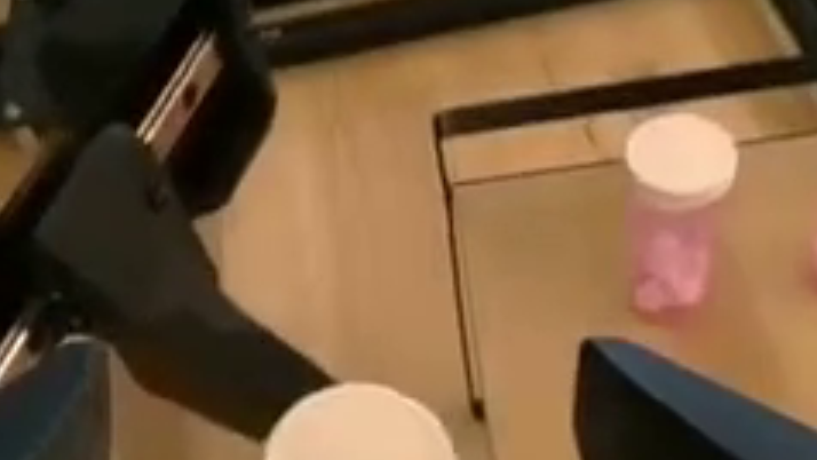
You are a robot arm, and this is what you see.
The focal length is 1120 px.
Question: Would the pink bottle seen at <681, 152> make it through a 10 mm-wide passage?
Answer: no

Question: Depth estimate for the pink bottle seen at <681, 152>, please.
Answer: 0.277 m

